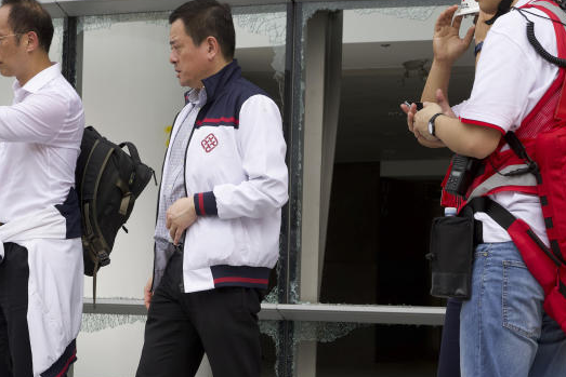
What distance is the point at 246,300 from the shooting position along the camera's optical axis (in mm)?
4154

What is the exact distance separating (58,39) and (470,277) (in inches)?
257

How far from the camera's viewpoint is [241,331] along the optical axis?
13.6ft

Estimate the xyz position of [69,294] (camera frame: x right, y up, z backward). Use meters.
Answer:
(-0.77, -0.38, -4.56)

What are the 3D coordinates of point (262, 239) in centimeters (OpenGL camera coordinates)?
(-7, -17, -421)

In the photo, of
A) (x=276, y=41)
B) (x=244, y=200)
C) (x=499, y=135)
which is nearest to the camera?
(x=499, y=135)

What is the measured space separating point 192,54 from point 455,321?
49.4 inches

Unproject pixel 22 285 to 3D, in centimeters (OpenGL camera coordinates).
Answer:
(-94, -35, -452)

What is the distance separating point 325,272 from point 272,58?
1.53 m

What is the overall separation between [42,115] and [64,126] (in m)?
0.13

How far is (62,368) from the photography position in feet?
14.7

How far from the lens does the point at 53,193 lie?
4.60 m

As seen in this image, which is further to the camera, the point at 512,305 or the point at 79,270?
the point at 79,270

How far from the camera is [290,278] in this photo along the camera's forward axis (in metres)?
8.47

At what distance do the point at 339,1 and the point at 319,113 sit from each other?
757 millimetres

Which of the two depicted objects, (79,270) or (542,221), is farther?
(79,270)

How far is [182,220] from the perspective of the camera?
13.5ft

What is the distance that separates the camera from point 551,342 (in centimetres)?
341

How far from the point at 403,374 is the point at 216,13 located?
9467 mm

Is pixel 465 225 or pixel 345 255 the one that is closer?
pixel 465 225

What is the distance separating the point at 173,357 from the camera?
4.22 meters

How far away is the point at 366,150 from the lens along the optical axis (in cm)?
1726

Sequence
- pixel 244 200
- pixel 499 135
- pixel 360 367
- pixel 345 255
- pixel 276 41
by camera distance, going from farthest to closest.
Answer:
pixel 345 255, pixel 360 367, pixel 276 41, pixel 244 200, pixel 499 135
